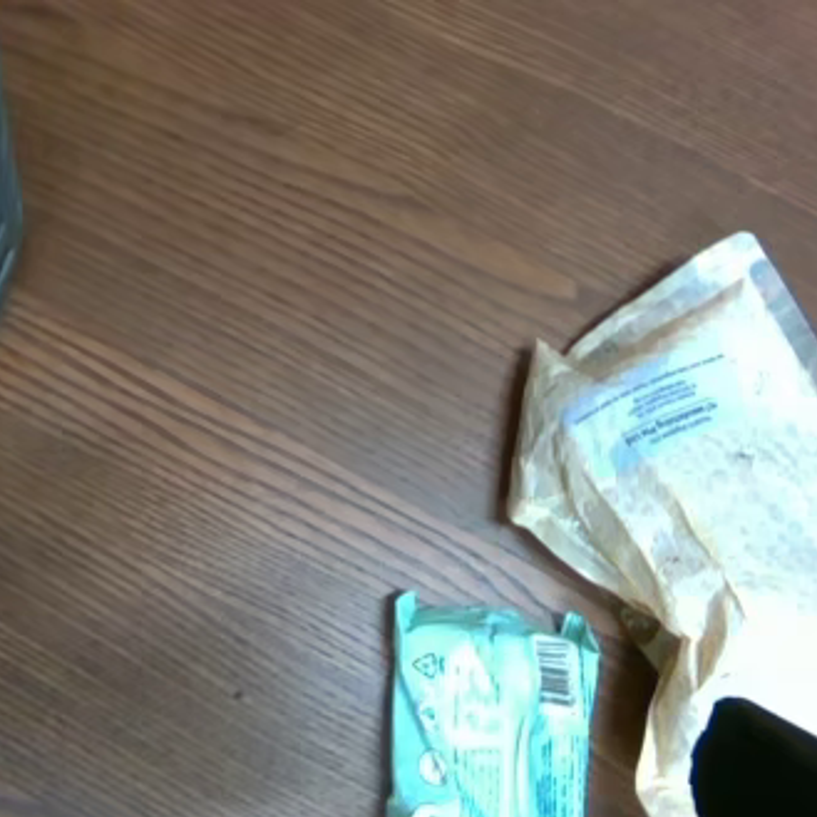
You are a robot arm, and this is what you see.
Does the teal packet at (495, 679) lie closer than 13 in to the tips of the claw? yes
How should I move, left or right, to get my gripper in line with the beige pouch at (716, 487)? right
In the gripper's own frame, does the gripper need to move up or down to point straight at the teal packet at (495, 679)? down
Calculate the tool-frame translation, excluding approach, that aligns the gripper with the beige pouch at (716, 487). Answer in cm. 15.0 cm right, 6.8 cm down
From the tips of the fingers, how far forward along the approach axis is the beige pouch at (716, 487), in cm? 18.5 cm
